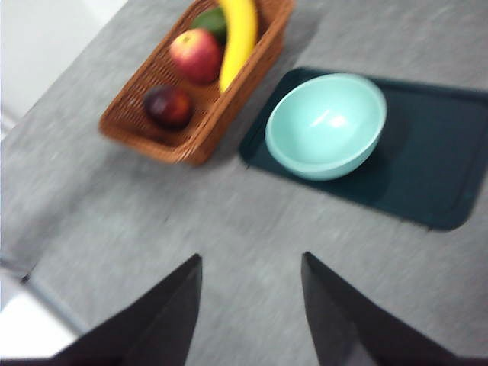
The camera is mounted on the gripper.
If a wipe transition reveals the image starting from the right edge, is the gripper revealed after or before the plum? before
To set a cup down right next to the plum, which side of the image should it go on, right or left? left
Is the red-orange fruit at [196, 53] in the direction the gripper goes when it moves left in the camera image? yes
